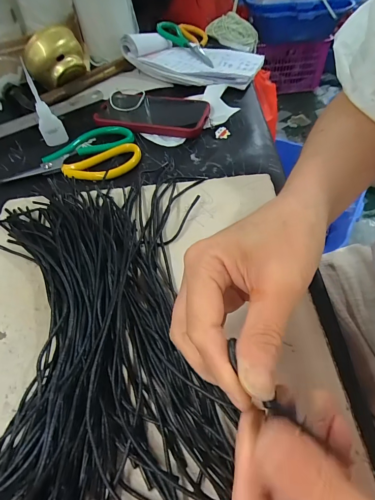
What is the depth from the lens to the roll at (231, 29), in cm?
61.5
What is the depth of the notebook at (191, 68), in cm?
53.1
